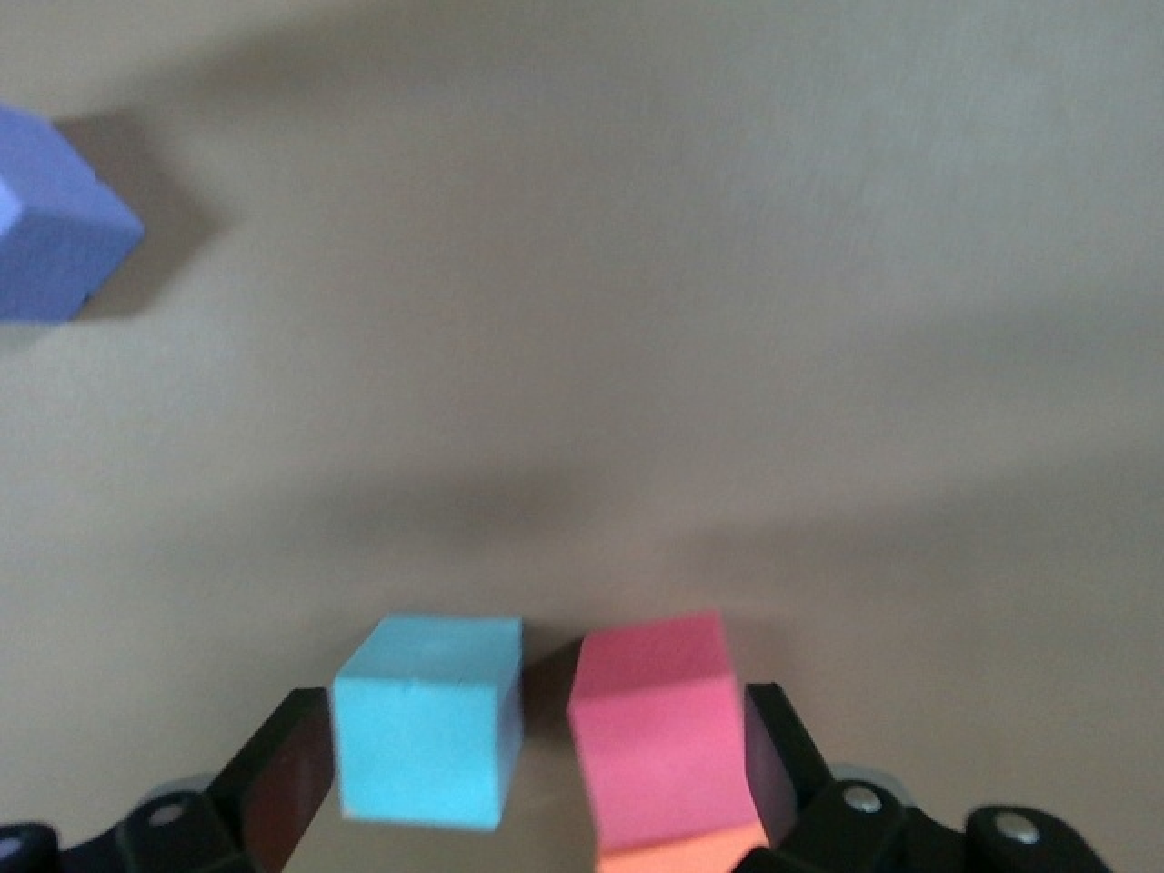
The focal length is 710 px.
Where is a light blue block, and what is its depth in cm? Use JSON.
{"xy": [426, 699], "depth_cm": 25.6}
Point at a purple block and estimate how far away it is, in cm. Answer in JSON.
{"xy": [66, 228], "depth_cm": 25.7}
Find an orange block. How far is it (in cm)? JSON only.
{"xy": [721, 844], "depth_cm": 25.2}
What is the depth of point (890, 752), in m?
0.30
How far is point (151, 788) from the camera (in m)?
0.34
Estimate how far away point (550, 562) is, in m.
0.30
